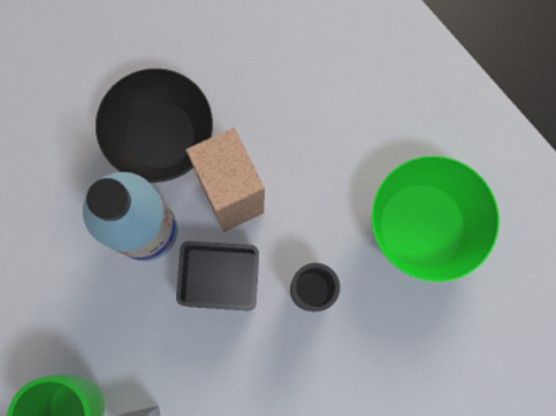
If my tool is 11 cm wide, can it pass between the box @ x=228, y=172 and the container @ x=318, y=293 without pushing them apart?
nope

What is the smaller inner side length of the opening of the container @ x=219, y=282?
5 cm

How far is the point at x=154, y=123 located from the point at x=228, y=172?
16 cm

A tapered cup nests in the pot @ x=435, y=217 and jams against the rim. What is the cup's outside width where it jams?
11 cm

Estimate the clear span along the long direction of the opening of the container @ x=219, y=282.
6 cm

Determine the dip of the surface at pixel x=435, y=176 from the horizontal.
69 degrees

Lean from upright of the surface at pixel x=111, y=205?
90 degrees

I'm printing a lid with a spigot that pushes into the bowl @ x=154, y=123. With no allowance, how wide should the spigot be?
11 cm

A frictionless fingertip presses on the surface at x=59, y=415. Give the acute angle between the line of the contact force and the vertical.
1 degree

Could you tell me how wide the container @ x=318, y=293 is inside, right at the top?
3 cm

